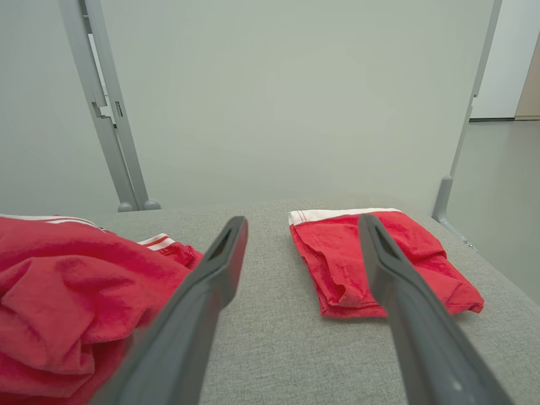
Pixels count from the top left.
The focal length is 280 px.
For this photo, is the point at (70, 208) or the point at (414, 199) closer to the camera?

the point at (70, 208)

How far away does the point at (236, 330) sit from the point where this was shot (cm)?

25.1 cm

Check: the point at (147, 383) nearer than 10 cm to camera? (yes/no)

yes

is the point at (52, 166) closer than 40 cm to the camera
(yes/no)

no

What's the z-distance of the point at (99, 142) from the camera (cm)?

71.3 cm

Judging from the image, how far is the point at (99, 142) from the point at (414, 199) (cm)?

95.4 cm

